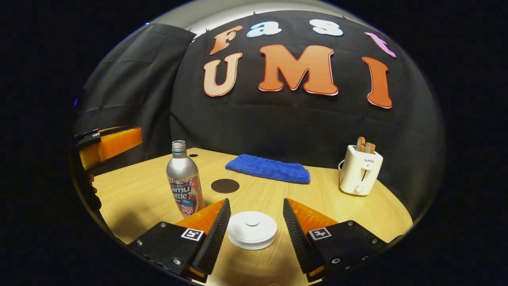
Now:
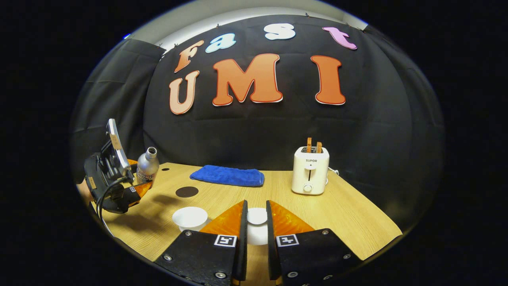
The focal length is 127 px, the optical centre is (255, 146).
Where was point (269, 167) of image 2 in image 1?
[311, 163]
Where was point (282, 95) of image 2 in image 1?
[338, 89]
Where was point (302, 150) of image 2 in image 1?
[354, 149]
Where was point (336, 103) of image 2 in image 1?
[384, 105]
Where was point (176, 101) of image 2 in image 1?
[213, 83]
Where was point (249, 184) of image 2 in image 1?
[297, 180]
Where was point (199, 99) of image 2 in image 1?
[240, 82]
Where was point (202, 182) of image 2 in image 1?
[241, 175]
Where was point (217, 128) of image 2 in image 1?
[262, 115]
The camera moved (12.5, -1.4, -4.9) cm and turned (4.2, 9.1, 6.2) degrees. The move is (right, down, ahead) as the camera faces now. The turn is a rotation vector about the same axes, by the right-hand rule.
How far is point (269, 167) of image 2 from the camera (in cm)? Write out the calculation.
In image 1: (311, 163)
Lens distortion: too large to triangulate
Estimated depth ≈ 64.8 cm
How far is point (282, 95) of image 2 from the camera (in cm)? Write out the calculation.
In image 1: (338, 89)
Lens distortion: too large to triangulate
Estimated depth ≈ 52.4 cm
